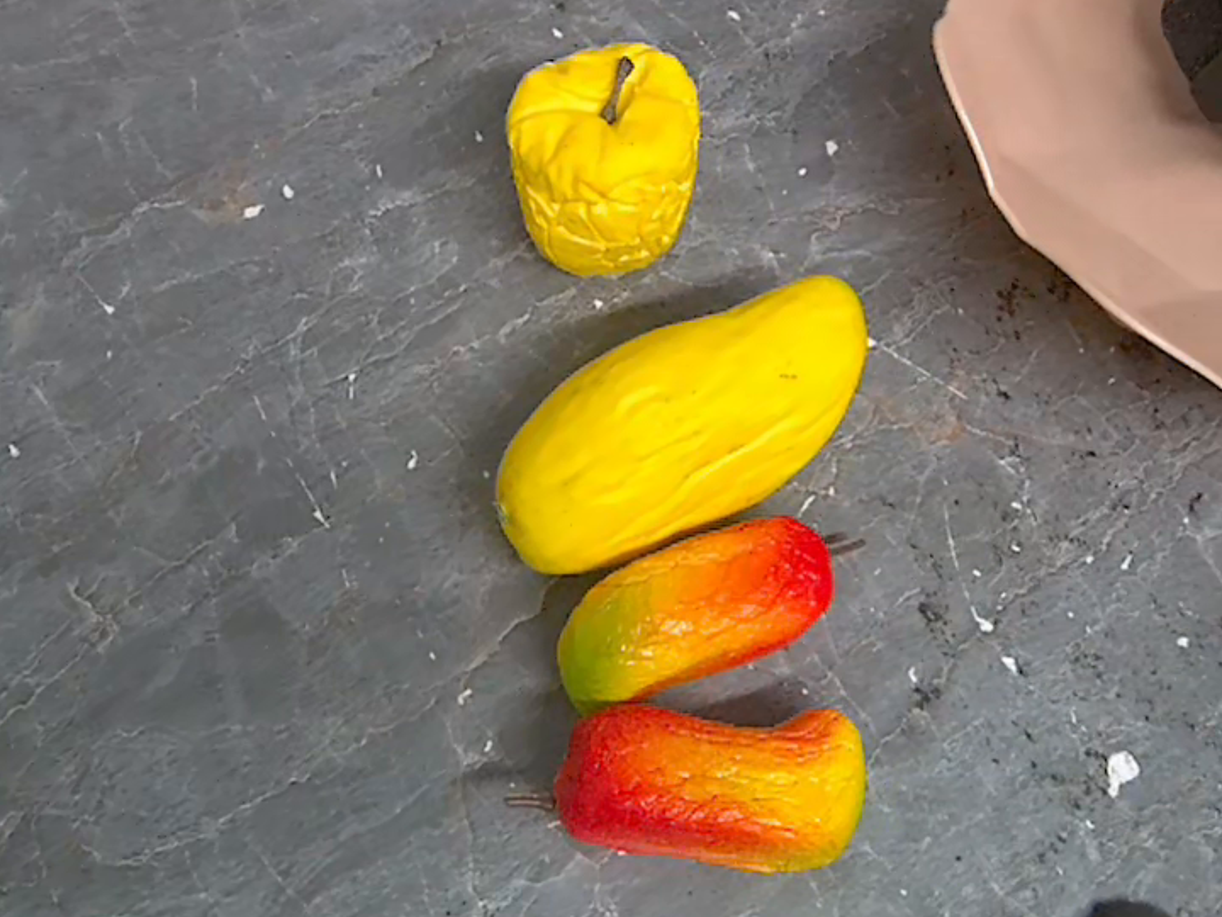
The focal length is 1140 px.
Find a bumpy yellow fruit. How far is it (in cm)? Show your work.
Position in the image: (698, 415)
Opposite edges: (498, 503), (867, 350)
Apparent size = √((867 − 498)² + (503 − 350)²) = 399 px
True size ≈ 12.0 cm
Depth = focal length × true size / apparent size = 1140 × 12.0 / 399 = 34.3 cm
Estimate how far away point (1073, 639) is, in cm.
34.5
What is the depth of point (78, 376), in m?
0.374
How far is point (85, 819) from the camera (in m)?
0.314
